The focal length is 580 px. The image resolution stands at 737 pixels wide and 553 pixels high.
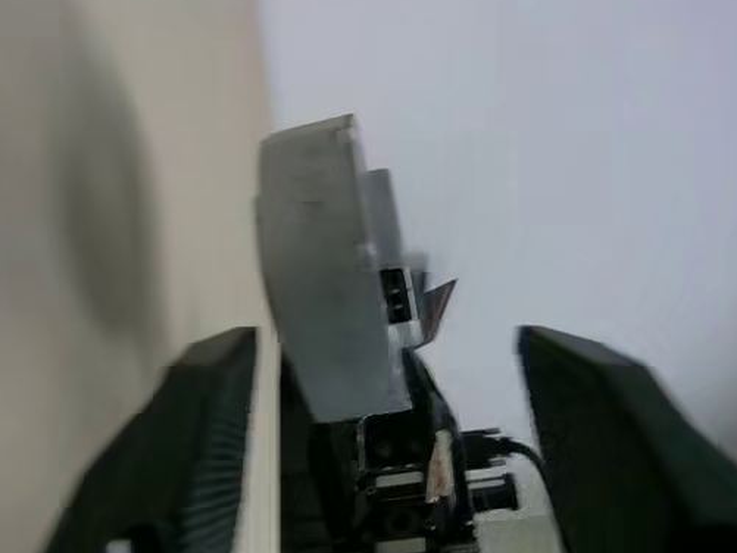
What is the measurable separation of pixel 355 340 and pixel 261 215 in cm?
3.3

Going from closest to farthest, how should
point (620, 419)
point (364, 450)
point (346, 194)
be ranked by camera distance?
point (620, 419) → point (346, 194) → point (364, 450)

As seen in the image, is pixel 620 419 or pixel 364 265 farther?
pixel 364 265

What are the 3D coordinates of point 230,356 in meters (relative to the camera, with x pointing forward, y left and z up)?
(0.082, 0.020, -0.011)

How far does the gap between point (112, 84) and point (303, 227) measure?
5.26 inches

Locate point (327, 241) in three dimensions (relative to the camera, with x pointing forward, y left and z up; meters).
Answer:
(0.119, 0.008, 0.007)

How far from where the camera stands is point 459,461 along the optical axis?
21.5 cm

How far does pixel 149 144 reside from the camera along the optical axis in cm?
23.8

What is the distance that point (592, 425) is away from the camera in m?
0.076

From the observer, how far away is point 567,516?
3.32 inches

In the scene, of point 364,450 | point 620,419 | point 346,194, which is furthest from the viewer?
point 364,450

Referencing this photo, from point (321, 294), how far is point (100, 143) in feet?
0.400

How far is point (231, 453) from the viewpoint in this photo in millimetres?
78

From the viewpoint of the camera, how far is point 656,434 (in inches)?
2.63

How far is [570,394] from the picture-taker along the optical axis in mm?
84

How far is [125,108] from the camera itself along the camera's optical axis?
0.218m

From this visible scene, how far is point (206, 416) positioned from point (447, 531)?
16.1 centimetres

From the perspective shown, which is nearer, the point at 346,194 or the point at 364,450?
the point at 346,194

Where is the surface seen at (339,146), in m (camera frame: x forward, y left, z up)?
(0.120, 0.006, 0.027)

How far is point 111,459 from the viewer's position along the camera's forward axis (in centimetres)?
6.4

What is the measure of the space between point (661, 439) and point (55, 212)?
0.161 metres

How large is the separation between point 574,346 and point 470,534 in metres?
0.142
